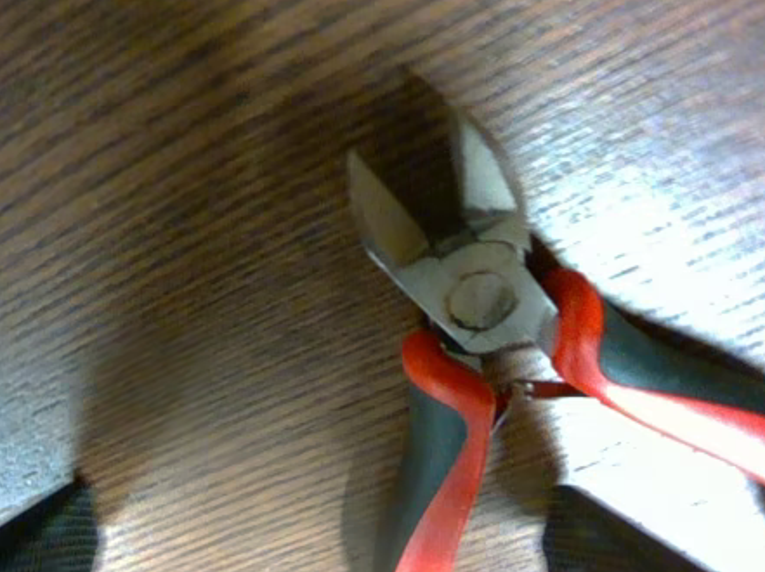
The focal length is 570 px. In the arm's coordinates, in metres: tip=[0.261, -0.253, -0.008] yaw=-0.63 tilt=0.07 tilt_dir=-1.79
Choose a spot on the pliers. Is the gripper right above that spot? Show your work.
Pliers: pixel (498, 307)
Going straight down, the gripper lands at: (312, 501)
Error right in the image: about 0.021 m
Error up in the image: about 0.045 m
Image right, in the arm's axes = (cos(yaw), sin(yaw)) = (cos(-0.63), sin(-0.63)) = (0.808, -0.589)
Image up, in the arm's axes = (-sin(yaw), cos(yaw)) = (0.589, 0.808)
Move = error right * image right + error up * image up = 0.021 * (0.808, -0.589) + 0.045 * (0.589, 0.808) = (0.043, 0.024) m
Goal = tip + move = (0.261, -0.253) + (0.043, 0.024) = (0.304, -0.229) m
Length of the move = sqrt(0.043^2 + 0.024^2) = 0.049 m
Lined up (within 0.02 m)? 0.049 >= 0.02, so no
